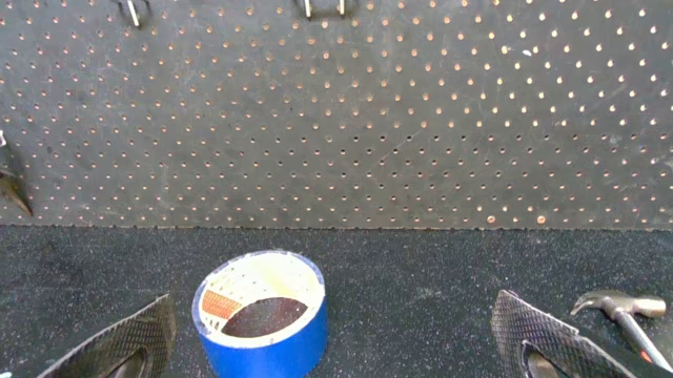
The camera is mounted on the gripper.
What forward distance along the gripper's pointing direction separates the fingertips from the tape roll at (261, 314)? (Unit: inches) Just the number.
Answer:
5.0
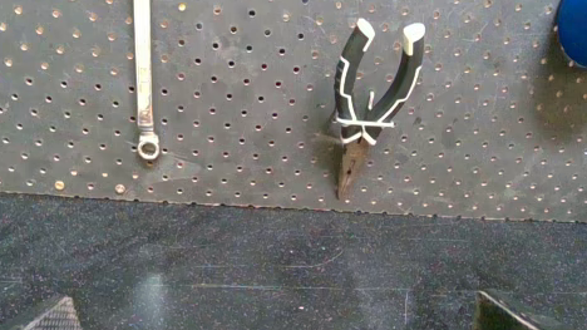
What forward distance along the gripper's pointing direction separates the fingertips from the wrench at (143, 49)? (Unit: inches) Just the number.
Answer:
9.7
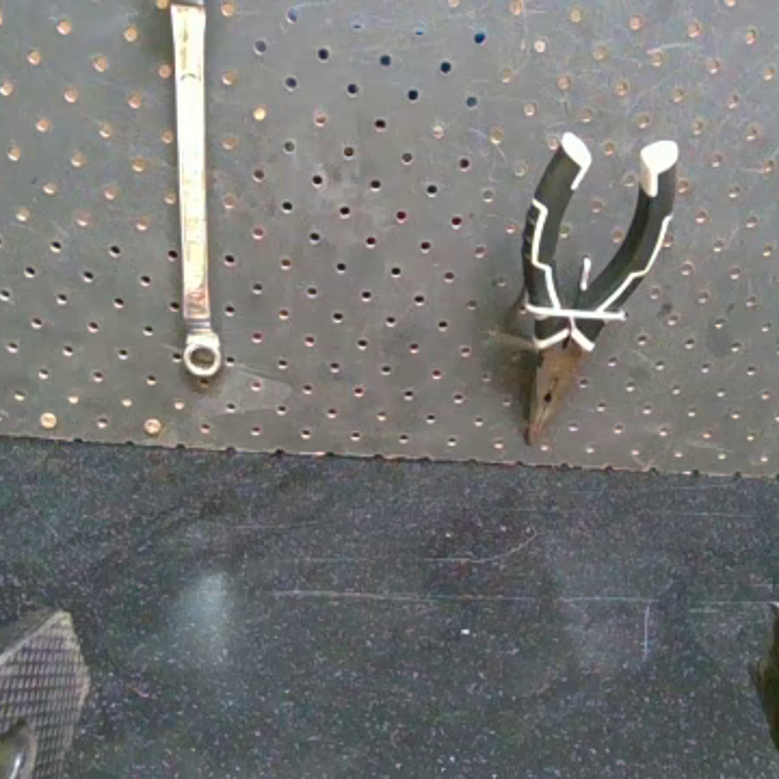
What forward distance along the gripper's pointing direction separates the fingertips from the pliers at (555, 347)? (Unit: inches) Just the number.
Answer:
9.6
